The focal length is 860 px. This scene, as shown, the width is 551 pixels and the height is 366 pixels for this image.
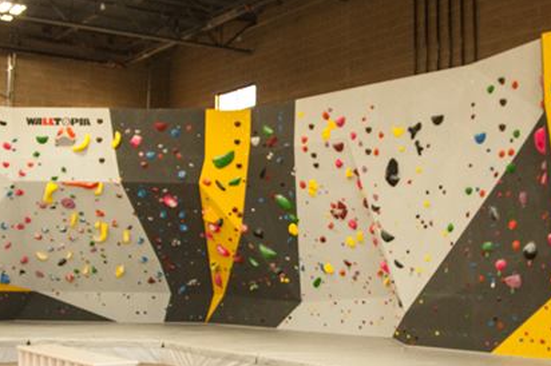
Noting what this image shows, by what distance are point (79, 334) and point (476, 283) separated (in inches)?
147

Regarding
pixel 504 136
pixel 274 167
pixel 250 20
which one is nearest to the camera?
pixel 504 136

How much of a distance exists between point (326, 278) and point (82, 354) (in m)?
2.64

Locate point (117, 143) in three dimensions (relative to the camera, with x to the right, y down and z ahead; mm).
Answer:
(-1596, -391, 8951)

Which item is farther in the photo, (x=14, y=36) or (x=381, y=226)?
(x=14, y=36)

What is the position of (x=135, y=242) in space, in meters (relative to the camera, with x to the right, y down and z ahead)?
(-1.46, 0.64, 9.19)

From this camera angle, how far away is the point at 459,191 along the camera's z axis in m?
6.55

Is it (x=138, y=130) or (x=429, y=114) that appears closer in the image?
(x=429, y=114)

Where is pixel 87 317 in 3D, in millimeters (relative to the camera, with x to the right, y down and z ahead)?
(-2029, 1469, 9463)

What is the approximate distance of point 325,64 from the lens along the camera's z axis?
38.9 feet

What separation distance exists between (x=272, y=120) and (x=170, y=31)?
20.3 feet

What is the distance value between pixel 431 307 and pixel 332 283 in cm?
150

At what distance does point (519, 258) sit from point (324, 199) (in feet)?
7.53

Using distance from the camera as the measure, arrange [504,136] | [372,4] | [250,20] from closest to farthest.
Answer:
[504,136]
[372,4]
[250,20]

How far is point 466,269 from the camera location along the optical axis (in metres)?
6.47

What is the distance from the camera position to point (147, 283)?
944 centimetres

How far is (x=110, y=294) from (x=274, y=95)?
184 inches

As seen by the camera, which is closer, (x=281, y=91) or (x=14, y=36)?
(x=281, y=91)

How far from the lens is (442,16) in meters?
9.93

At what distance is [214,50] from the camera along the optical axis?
1458cm

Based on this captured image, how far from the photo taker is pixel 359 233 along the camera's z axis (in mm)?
7653

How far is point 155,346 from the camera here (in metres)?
7.48

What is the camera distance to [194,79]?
50.1 ft
